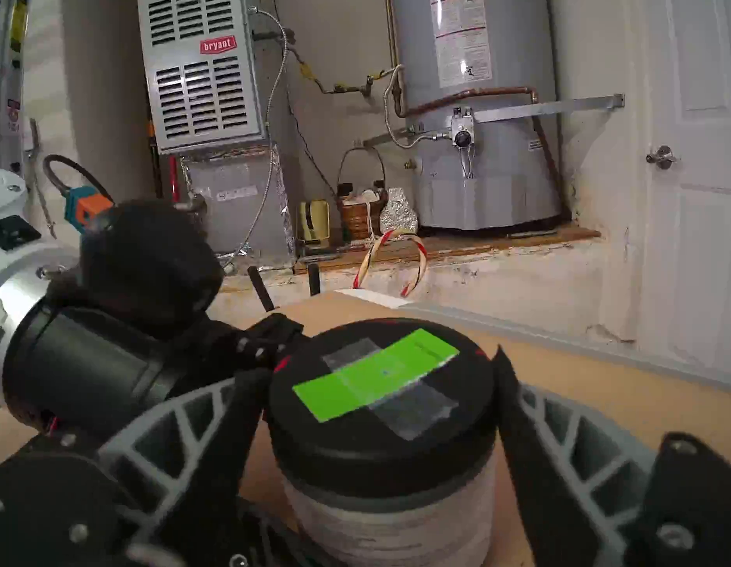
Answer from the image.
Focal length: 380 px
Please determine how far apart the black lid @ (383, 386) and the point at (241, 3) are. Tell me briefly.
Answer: The distance is about 136.0 cm.
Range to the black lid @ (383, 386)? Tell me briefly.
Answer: It's 10.4 cm away.
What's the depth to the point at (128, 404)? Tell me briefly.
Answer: The point at (128, 404) sits about 10.7 cm away.
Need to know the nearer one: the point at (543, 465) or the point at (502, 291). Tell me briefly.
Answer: The point at (543, 465) is closer to the camera.
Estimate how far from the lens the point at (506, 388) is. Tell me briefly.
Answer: 9.9 cm from the camera.
